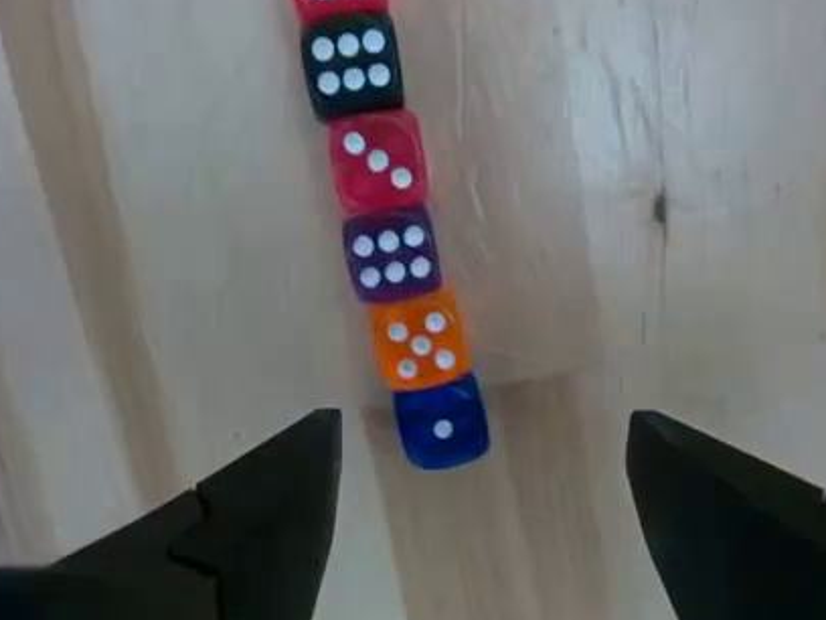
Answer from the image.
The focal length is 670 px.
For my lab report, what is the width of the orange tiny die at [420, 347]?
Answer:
0.5 in
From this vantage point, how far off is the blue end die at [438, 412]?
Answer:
4.1 in
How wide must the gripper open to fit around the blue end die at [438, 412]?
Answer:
0.5 in
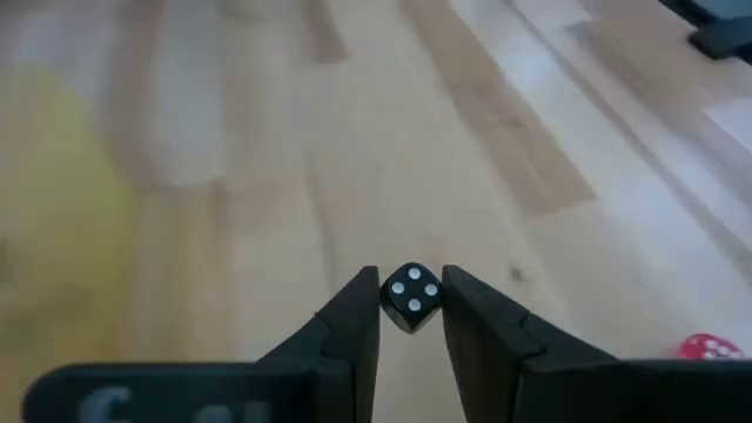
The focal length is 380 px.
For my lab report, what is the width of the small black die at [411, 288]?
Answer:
0.6 in
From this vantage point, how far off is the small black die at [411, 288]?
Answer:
3.9 in
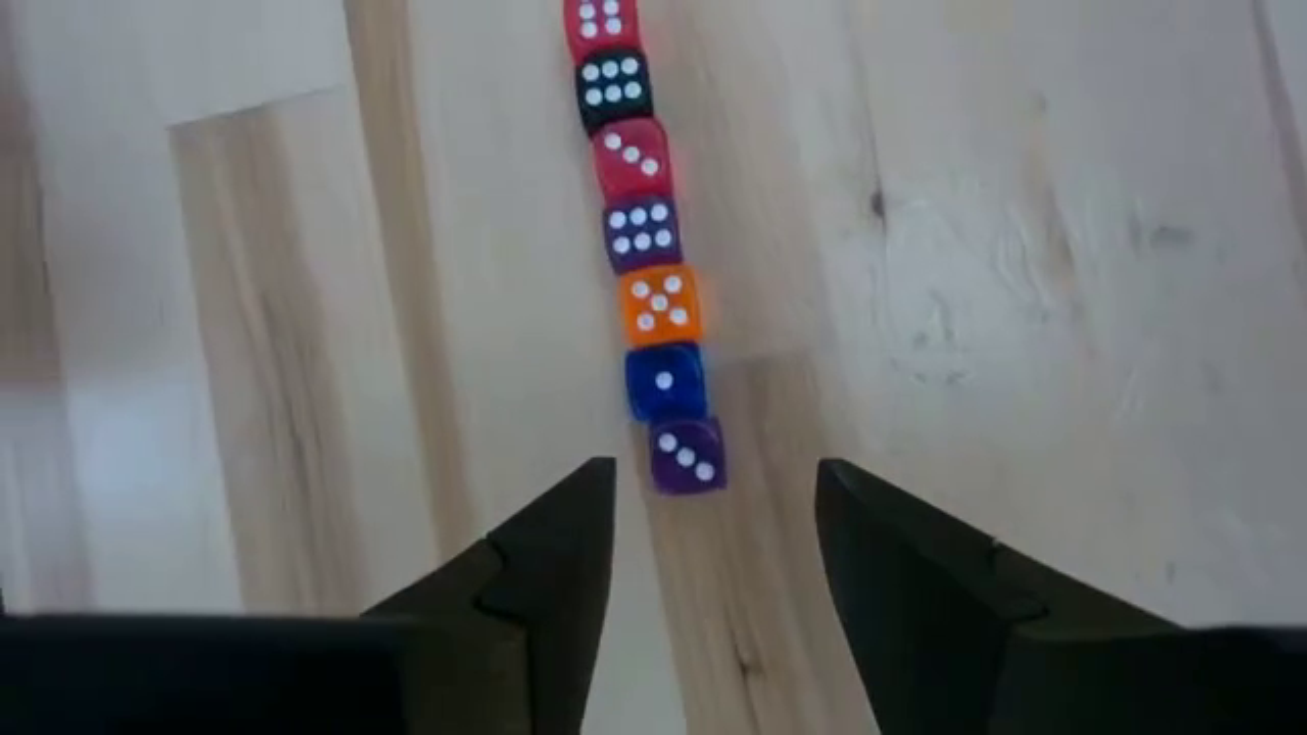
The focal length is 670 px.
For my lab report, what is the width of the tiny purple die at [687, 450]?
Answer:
0.5 in
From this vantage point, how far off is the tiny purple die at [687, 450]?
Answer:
4.6 in
